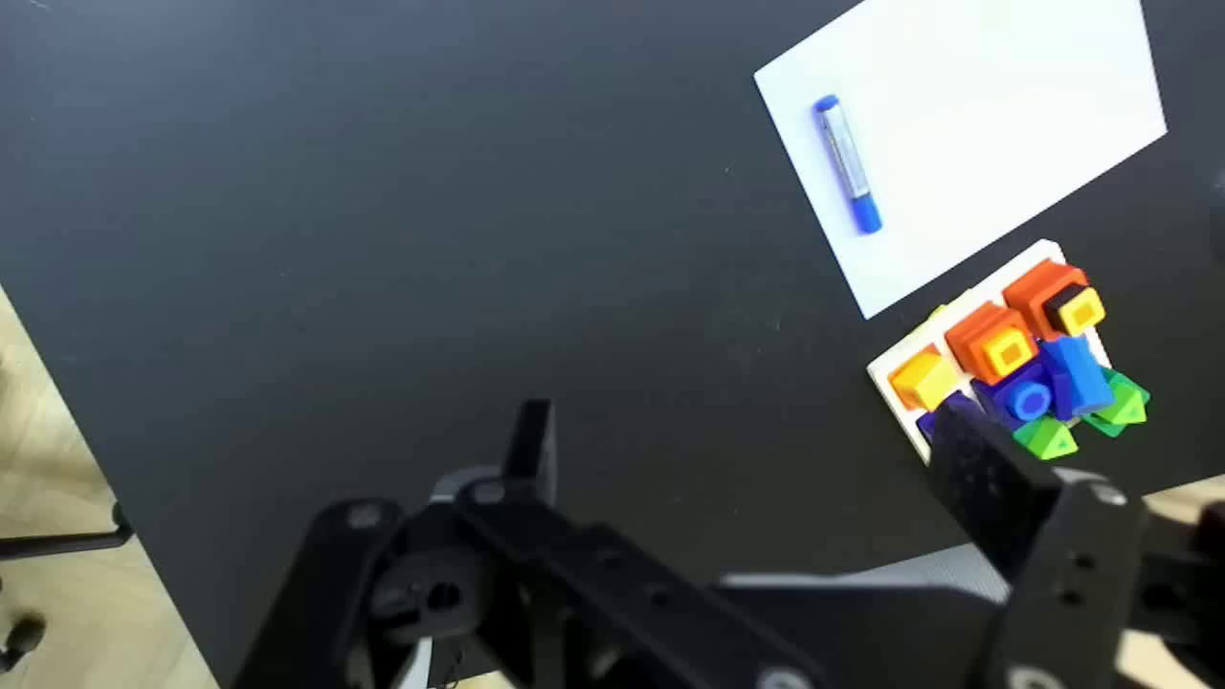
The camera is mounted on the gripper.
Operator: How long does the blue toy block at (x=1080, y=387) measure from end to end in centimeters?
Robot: approximately 7.9 cm
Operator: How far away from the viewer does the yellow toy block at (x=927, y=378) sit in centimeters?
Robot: approximately 67.1 cm
